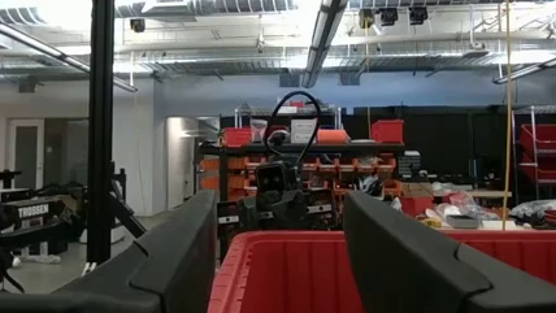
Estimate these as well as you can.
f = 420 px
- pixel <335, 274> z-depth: 54 cm
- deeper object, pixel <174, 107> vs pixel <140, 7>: pixel <174, 107>
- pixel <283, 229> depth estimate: 62 cm
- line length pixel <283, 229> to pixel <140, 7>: 346 cm
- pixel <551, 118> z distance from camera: 477 cm
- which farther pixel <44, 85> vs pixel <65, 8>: pixel <44, 85>
